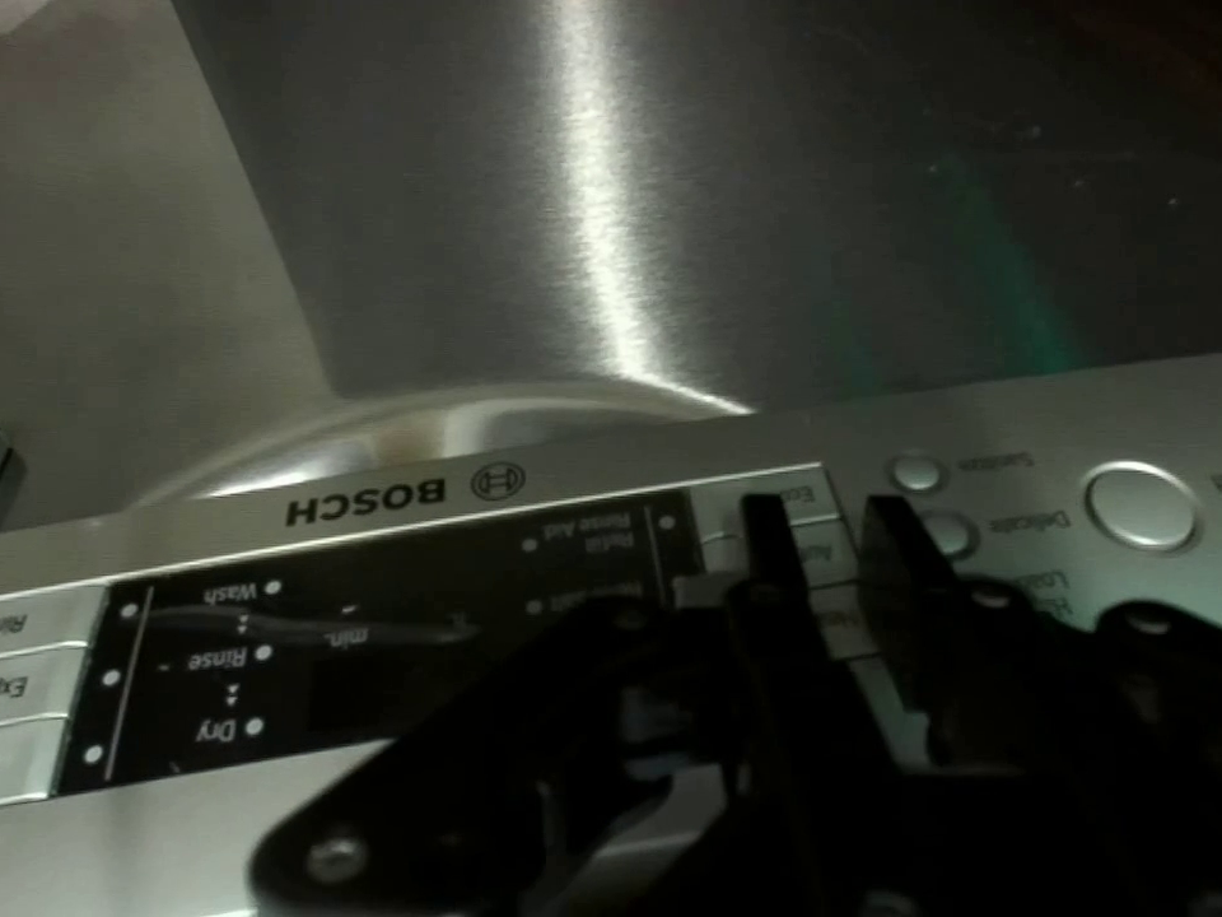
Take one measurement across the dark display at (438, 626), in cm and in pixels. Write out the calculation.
Real size ≈ 11.1 cm
Opposite edges: (85, 690), (670, 585)
Size in pixels = √((670 - 85)² + (690 - 585)²) = 594 px
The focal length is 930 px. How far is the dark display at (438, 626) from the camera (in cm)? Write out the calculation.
Distance = focal length × real size / size in pixels = 930 × 11.1 / 594 = 17.4 cm
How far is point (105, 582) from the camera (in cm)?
19.1
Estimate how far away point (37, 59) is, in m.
0.565
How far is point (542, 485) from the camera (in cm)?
19.9
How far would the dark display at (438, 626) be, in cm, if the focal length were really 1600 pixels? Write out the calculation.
Distance = focal length × real size / size in pixels = 1600 × 11.1 / 594 = 29.9 cm
